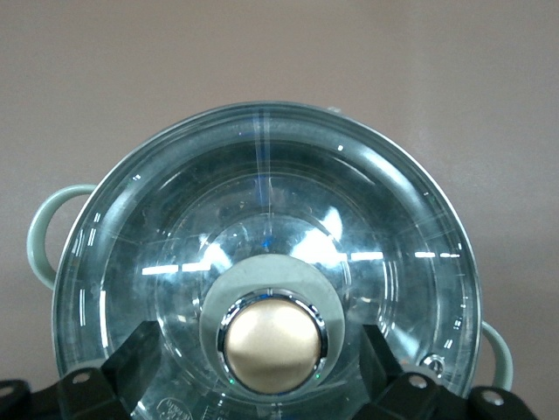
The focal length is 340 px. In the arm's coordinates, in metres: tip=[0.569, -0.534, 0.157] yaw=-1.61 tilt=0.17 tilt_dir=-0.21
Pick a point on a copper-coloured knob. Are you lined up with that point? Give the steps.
Copper-coloured knob: at (272, 344)
Spot straight below the gripper: (260, 341)
Error right in the image ≈ 0.006 m
Error up in the image ≈ 0.010 m
Image right, in the arm's axes = (cos(yaw), sin(yaw)) = (cos(-1.61), sin(-1.61)) = (-0.039, -0.999)
Image up, in the arm's axes = (-sin(yaw), cos(yaw)) = (0.999, -0.039)
Move = error right * image right + error up * image up = 0.006 * (-0.039, -0.999) + 0.010 * (0.999, -0.039) = (0.010, -0.006) m
New position = tip + move = (0.569, -0.534) + (0.010, -0.006) = (0.579, -0.540) m
Length of the move = sqrt(0.010^2 + (-0.006)^2) = 0.012 m
Lined up (within 0.02 m)? 0.012 < 0.02, so yes
